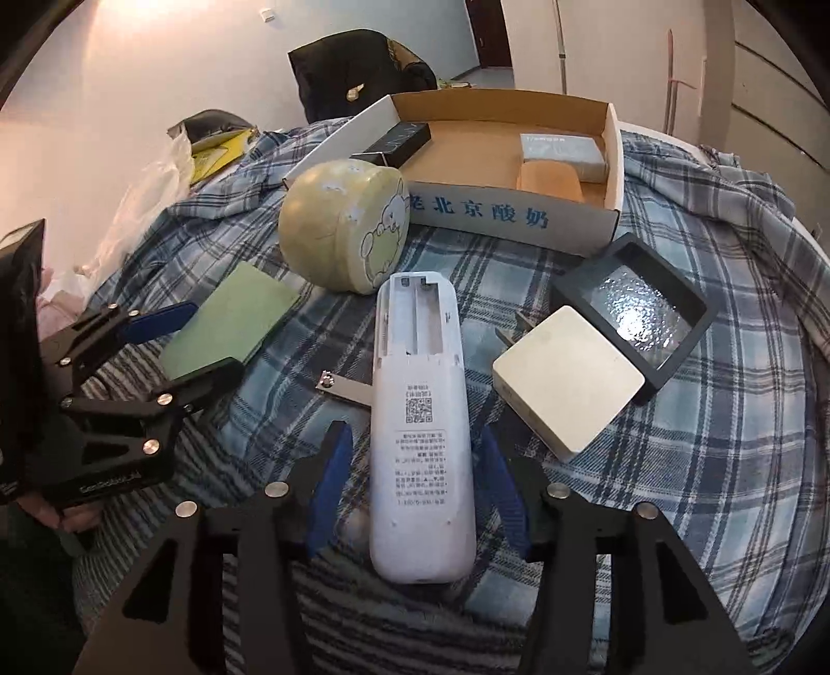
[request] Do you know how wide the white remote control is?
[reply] approx. 37 millimetres
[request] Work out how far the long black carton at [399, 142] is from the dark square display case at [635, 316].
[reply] approx. 238 millimetres
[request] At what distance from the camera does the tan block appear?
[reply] approx. 174 millimetres
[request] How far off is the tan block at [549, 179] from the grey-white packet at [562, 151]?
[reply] approx. 43 millimetres
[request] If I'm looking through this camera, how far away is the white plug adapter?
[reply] approx. 109 millimetres
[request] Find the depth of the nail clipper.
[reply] approx. 147 millimetres
